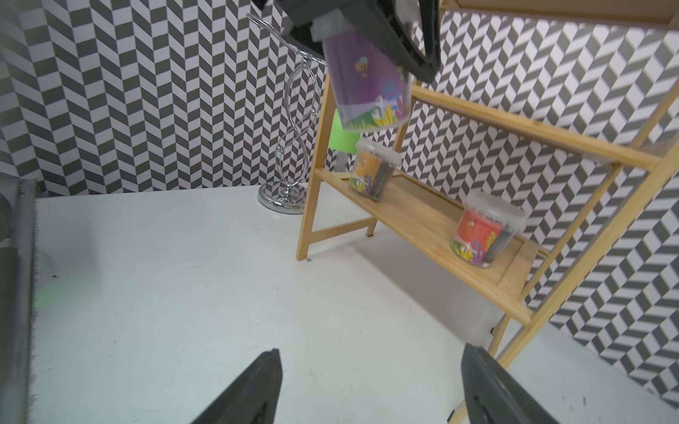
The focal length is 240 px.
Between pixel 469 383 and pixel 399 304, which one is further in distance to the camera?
pixel 399 304

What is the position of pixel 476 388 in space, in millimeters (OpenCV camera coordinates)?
(39, 52, 79)

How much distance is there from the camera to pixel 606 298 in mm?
489

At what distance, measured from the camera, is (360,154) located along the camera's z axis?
0.325 m

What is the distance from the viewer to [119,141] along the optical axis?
48.7cm

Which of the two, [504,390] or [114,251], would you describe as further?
[114,251]

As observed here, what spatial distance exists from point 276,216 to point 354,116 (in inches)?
18.18

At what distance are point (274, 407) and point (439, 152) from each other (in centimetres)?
67.3

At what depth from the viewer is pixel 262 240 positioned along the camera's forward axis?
0.484m

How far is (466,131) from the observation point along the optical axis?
23.80 inches

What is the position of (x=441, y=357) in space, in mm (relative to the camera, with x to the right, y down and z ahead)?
(131, 199, 378)

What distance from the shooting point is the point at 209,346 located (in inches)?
11.34

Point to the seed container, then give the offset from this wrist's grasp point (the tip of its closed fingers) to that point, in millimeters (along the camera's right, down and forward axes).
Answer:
(367,84), offset (5, -132, 54)

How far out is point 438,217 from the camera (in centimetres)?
37.6

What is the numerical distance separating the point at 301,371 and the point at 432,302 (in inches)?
11.36

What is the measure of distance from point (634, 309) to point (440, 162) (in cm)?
48.9

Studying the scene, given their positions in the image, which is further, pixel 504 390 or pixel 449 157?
pixel 449 157

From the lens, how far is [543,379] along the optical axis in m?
0.403
